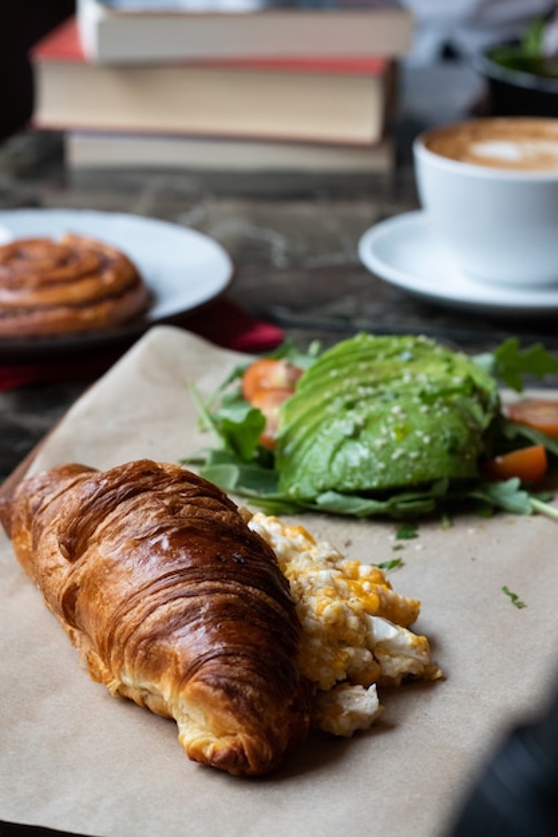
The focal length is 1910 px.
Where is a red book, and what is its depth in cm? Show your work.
Location: (214, 95)
Edges: (38, 87), (388, 103)
Apparent span = sqrt((388 - 38)**2 + (103 - 87)**2) = 350 px
True span ~ 22.3 cm
Depth = focal length * true span / apparent span = 1910 * 22.3 / 350 = 121.7 cm
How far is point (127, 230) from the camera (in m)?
1.05
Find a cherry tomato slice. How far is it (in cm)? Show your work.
Location: (518, 464)
Edges: (482, 469), (547, 461)
Apparent span = sqrt((547 - 482)**2 + (469 - 461)**2) = 65 px
True span ~ 2.7 cm
Depth = focal length * true span / apparent span = 1910 * 2.7 / 65 = 79.3 cm
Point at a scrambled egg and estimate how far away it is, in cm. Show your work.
Location: (347, 627)
Edges: (277, 518), (382, 710)
Apparent span = sqrt((382 - 277)**2 + (710 - 518)**2) = 219 px
True span ~ 7.3 cm
Depth = focal length * true span / apparent span = 1910 * 7.3 / 219 = 63.7 cm
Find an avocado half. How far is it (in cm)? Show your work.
Location: (383, 417)
Edges: (276, 447), (495, 388)
Apparent span = sqrt((495 - 276)**2 + (447 - 388)**2) = 227 px
True span ~ 9.1 cm
Depth = focal length * true span / apparent span = 1910 * 9.1 / 227 = 76.6 cm
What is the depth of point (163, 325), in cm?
92.9
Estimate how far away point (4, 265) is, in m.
0.93
